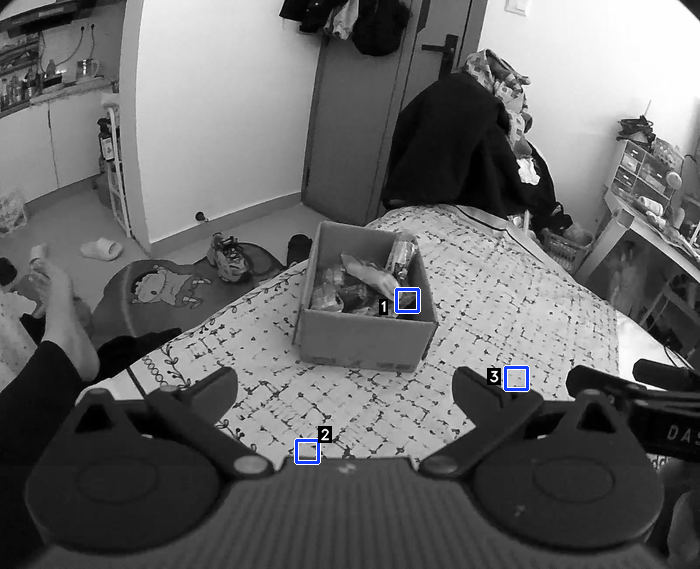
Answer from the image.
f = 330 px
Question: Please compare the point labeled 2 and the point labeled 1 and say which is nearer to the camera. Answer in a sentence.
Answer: Of the point labeled 2 and the point labeled 1, the one in front from the camera's view is the point labeled 2.

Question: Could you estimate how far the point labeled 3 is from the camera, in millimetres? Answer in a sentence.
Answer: The z-distance from the camera to the point labeled 3 is 412 millimetres.

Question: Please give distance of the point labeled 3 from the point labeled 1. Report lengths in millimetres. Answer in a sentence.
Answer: From the point labeled 3 to the point labeled 1 it is 199 millimetres.

